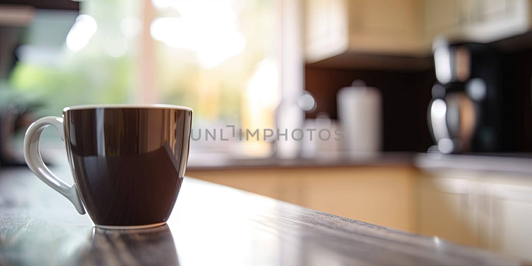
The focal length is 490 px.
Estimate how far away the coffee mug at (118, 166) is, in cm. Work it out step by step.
Edges: (23, 155), (188, 155)
Real size ≈ 12.8 cm
Size in pixels = 188 - 23 = 165 px
Depth = focal length × real size / size in pixels = 490 × 12.8 / 165 = 38.0 cm
